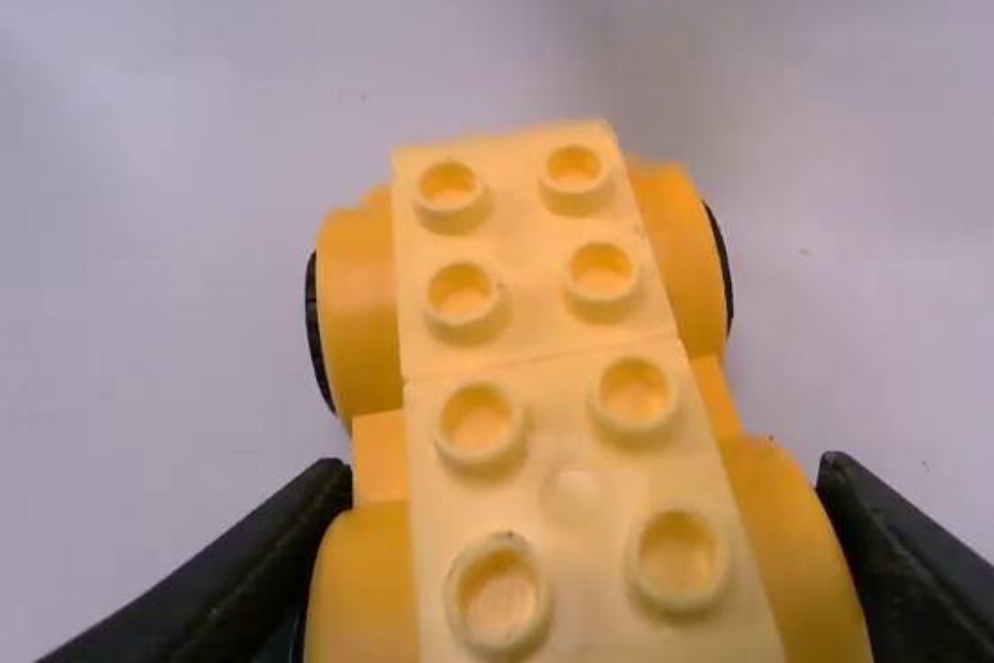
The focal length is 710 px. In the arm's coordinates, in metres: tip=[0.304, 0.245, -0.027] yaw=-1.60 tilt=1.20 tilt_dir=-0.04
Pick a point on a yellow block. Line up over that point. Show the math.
Yellow block: pixel (525, 257)
Spot straight below the gripper: (582, 498)
Error right in the image ≈ -0.008 m
Error up in the image ≈ 0.020 m
Image right, in the arm's axes = (cos(yaw), sin(yaw)) = (cos(-1.60), sin(-1.60)) = (-0.029, -1.000)
Image up, in the arm's axes = (-sin(yaw), cos(yaw)) = (1.000, -0.029)
Move = error right * image right + error up * image up = -0.008 * (-0.029, -1.000) + 0.020 * (1.000, -0.029) = (0.020, 0.007) m
New position = tip + move = (0.304, 0.245) + (0.020, 0.007) = (0.324, 0.252) m
Length of the move = sqrt(0.020^2 + 0.007^2) = 0.021 m
Lined up to begin with (within 0.02 m)? 0.021 >= 0.02, so no
